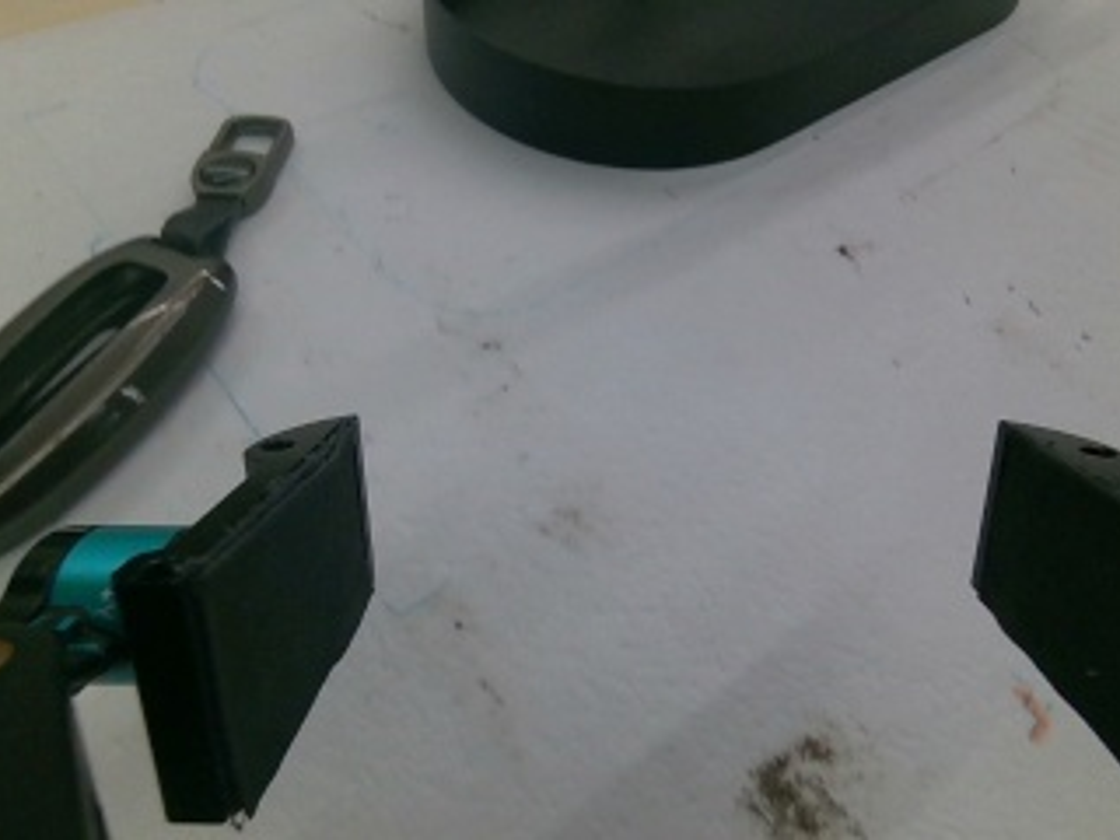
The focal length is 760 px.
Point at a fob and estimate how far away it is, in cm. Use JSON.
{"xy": [57, 397], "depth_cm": 16.5}
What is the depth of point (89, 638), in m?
0.069
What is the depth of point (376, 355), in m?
0.201
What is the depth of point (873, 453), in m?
0.196
